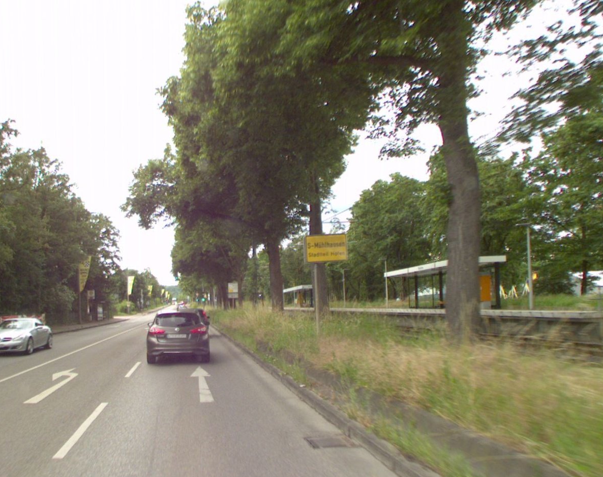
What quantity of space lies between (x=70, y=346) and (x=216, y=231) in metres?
12.0

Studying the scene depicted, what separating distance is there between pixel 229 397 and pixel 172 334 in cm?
477

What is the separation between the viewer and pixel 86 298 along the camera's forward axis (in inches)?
2188

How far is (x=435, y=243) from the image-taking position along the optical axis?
46420mm

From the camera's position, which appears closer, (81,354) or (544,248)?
(81,354)

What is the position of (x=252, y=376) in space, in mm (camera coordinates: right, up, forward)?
(-1071, -2930, 10502)

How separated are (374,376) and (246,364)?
677cm

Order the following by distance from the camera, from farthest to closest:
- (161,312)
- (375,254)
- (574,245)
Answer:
(375,254), (574,245), (161,312)

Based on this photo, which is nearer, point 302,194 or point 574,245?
point 302,194

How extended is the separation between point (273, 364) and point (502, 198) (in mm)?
25423

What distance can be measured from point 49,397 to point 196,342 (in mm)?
5109

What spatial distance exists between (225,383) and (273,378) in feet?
3.62

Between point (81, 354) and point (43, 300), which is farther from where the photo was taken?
point (43, 300)

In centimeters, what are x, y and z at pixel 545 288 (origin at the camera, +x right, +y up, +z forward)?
(1364, -315, 3315)

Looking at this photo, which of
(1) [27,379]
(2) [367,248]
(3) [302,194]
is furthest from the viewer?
(2) [367,248]

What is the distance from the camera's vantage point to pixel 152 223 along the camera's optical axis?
974 inches

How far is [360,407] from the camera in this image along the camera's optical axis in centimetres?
588

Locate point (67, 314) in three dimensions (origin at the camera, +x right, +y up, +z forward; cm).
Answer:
(-2161, -670, 4187)

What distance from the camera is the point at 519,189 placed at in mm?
34975

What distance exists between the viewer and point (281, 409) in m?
7.21

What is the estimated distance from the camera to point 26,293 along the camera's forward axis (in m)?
32.0

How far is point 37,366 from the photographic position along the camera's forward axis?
38.9 ft

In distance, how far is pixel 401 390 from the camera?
19.2 ft
